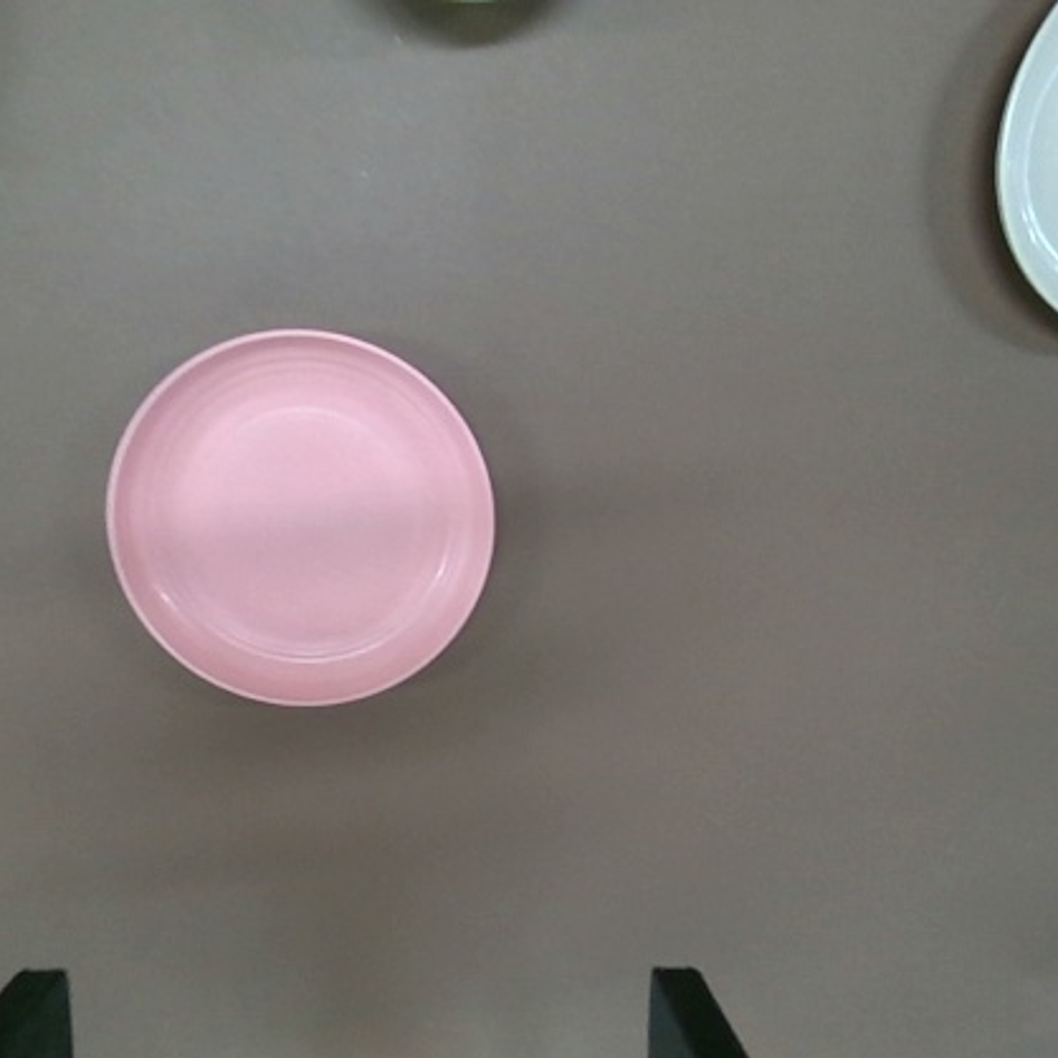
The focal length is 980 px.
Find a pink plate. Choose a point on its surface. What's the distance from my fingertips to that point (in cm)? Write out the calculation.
Where the fingertips would meet: at (364, 989), depth ~ 16.4 cm
Pink plate: at (302, 520), depth ~ 52.5 cm
Ahead = object depth - fingertip depth = 52.5 - 16.4 = 36.1 cm
Right of the fingertips ~ -5.5 cm
Down from the fingertips ~ -11.5 cm
Distance = sqrt(ahead**2 + right**2 + down**2) = sqrt(36.1**2 + (-5.5)**2 + (-11.5)**2) = 38.3 cm
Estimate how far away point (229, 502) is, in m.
0.520
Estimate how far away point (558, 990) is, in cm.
63.3
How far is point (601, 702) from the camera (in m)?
0.572
